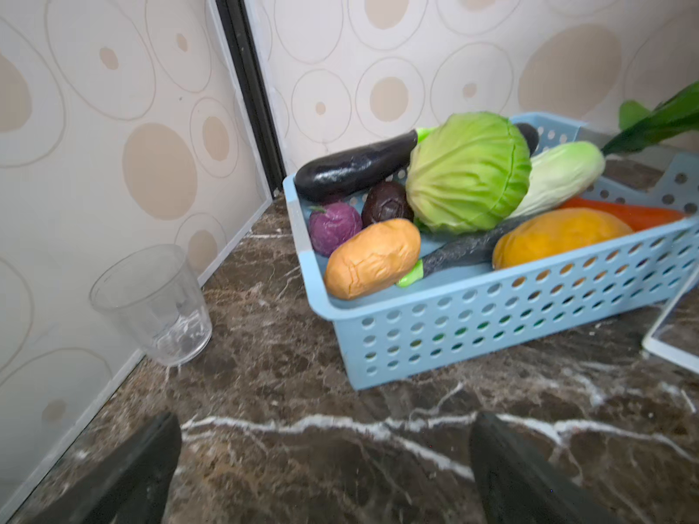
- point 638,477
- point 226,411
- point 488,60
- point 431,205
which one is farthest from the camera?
point 488,60

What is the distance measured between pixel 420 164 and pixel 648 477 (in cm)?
22.3

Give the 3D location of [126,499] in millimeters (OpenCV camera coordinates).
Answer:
(-54, 53, 65)

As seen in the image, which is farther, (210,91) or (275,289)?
(210,91)

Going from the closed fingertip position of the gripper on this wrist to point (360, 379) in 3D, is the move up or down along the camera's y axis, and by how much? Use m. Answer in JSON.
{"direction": "down", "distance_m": 0.025}

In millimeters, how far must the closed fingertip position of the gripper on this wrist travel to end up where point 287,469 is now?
114

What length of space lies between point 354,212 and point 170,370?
0.728 feet

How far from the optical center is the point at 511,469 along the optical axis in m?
0.078

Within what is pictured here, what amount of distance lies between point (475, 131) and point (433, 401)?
0.187 m

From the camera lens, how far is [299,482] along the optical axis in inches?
6.82

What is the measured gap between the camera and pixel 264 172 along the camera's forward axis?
0.543m

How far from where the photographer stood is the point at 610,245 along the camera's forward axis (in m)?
0.169

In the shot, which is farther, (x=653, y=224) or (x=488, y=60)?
(x=488, y=60)

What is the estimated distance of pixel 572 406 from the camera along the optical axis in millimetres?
193

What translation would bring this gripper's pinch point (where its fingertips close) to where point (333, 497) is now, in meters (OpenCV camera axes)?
(0.000, 0.075, 0.073)

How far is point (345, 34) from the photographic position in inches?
16.50

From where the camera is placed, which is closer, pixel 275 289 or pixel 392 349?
pixel 392 349

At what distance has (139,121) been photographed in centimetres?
30.2

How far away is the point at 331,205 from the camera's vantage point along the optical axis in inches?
12.02

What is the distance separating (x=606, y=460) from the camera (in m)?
0.171

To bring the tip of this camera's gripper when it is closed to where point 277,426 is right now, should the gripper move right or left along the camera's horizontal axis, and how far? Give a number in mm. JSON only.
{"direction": "left", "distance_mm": 41}

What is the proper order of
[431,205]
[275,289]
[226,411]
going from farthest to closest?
[275,289]
[431,205]
[226,411]

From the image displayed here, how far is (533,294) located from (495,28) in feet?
1.178

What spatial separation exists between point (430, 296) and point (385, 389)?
8.9 cm

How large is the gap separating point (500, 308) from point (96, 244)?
35.0 centimetres

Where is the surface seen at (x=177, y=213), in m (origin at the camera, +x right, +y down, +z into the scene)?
(-0.222, -0.058, 0.359)

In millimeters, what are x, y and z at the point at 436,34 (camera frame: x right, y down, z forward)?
(113, -282, 400)
